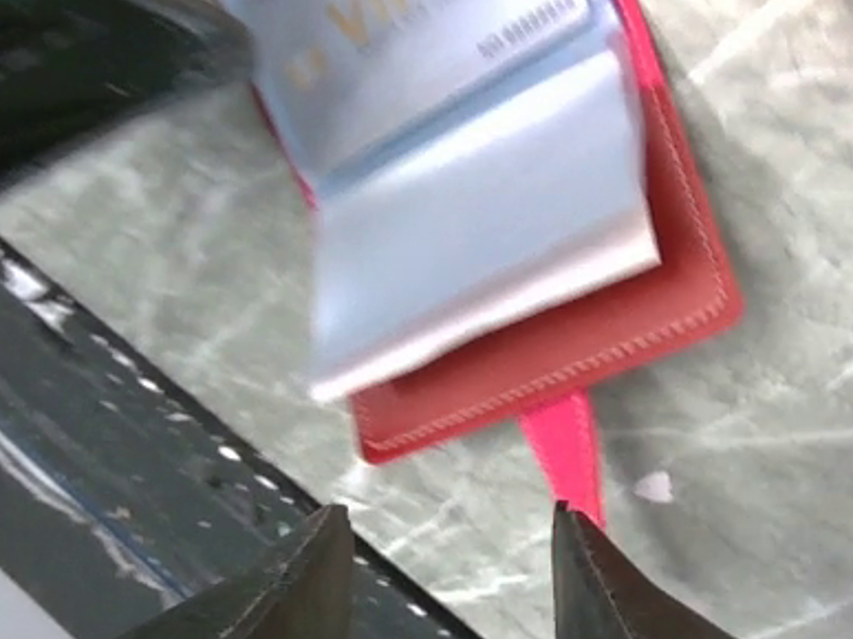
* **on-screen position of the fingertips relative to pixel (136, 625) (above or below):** above
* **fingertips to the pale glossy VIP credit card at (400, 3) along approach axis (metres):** 0.133
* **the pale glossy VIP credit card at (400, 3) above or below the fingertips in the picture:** above
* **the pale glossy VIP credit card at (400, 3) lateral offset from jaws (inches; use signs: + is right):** -0.6
